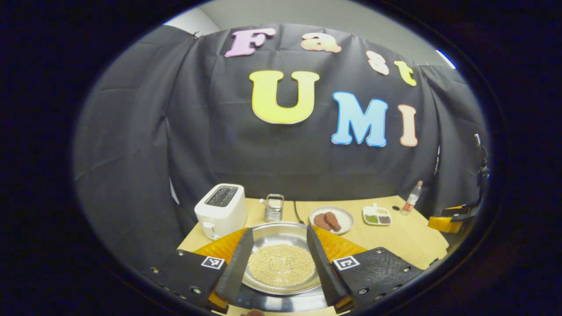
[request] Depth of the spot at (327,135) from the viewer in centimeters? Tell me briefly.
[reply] Around 67.4 cm.
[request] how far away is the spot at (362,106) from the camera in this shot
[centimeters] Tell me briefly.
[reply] 61.2 cm or so.
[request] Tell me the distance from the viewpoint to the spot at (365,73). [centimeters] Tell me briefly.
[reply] 54.0 cm or so.
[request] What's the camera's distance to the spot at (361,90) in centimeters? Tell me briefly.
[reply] Close to 58.0 cm.
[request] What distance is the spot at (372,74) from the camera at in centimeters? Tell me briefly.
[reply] I'd say 53.7 cm.
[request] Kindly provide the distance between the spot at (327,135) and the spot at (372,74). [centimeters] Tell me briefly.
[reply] About 54.7 cm apart.
